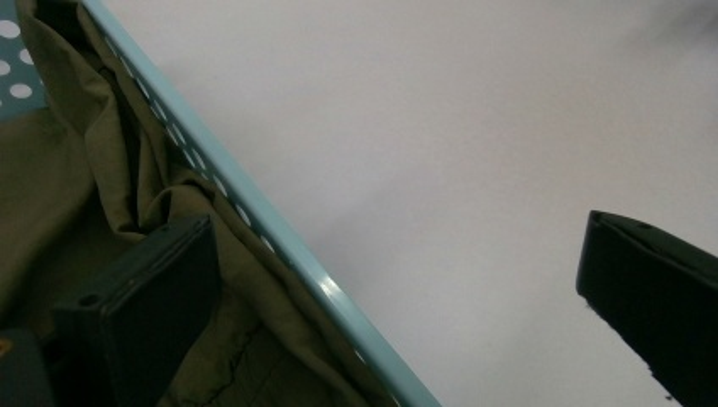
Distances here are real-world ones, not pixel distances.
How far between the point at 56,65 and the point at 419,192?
7.56 inches

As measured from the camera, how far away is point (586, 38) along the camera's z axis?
1.025 ft

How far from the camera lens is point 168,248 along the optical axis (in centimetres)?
7.1

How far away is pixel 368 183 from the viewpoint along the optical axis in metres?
0.222

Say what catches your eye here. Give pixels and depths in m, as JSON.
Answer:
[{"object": "folded cloth", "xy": [53, 189], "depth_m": 0.189}]

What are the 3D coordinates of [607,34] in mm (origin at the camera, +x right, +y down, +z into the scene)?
(216, -147, 318)

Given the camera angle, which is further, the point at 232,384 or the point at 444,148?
the point at 444,148

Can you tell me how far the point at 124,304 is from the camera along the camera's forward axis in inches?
2.22

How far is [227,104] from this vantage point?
0.242 meters

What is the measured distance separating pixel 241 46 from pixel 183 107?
16.6 centimetres

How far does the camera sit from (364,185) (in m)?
0.221

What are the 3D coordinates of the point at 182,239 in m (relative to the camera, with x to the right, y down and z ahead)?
(-0.036, 0.007, 0.074)

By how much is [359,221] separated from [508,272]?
8.7 cm

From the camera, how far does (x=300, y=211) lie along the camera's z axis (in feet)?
0.687

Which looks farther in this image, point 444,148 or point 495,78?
point 495,78

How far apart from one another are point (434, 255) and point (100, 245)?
0.174 meters

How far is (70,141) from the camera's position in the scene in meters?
0.199

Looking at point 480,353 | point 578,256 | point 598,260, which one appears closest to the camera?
point 598,260
